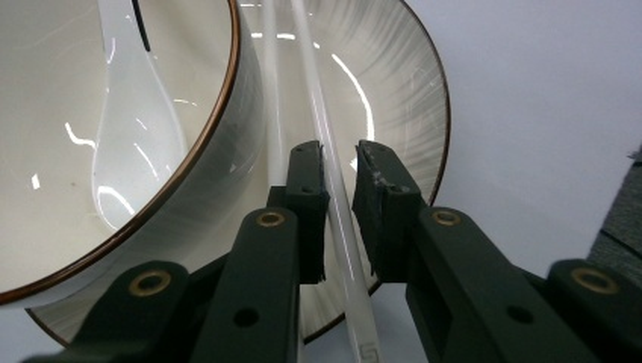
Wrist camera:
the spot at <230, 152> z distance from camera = 88 mm.
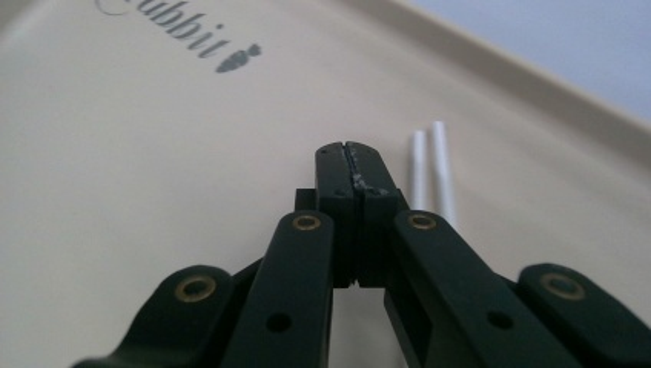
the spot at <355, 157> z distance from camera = 93 mm.
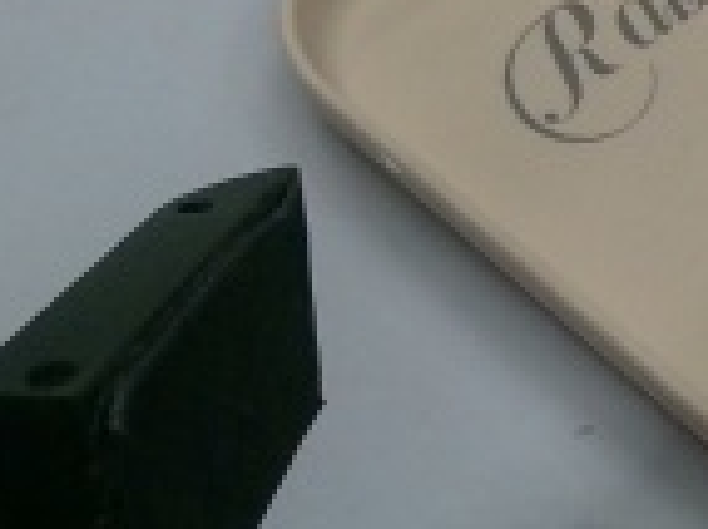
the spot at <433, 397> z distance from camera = 172 mm.
